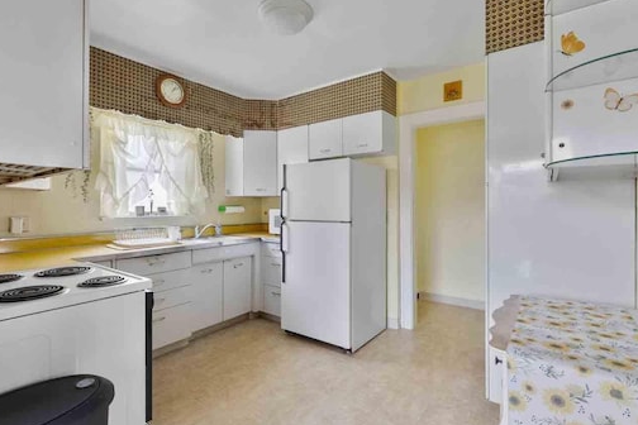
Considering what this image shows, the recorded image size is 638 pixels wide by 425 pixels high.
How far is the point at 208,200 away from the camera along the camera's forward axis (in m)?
3.49

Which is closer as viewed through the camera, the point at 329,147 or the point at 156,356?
the point at 156,356

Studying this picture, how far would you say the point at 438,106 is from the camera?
2.93 m

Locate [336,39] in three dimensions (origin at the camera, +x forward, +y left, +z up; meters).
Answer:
(2.36, -0.13, 1.32)

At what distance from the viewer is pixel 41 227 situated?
232 cm

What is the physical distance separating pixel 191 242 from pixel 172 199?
0.61m

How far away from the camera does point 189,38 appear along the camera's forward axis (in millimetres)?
2280

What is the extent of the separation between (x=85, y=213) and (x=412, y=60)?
3038 millimetres

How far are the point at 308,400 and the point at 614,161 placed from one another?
1947mm

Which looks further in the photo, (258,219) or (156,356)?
(258,219)

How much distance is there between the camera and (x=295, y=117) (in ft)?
11.5

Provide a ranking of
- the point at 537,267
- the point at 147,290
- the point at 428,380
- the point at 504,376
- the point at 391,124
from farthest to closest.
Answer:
the point at 391,124, the point at 428,380, the point at 537,267, the point at 147,290, the point at 504,376

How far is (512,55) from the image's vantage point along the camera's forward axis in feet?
5.75

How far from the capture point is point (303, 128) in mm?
3430

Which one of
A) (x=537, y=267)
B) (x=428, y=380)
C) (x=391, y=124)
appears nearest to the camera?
(x=537, y=267)

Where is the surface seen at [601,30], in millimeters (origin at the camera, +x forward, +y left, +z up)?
(1091, -961, 622)

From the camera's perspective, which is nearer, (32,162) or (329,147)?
(32,162)

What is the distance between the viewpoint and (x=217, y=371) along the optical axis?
92.9 inches

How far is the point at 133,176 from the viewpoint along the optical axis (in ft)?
9.45

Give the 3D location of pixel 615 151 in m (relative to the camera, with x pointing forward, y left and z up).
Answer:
(1.07, -0.96, 0.20)

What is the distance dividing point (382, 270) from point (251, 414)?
1.72 metres

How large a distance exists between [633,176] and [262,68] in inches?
104

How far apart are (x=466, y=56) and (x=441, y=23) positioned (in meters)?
0.58
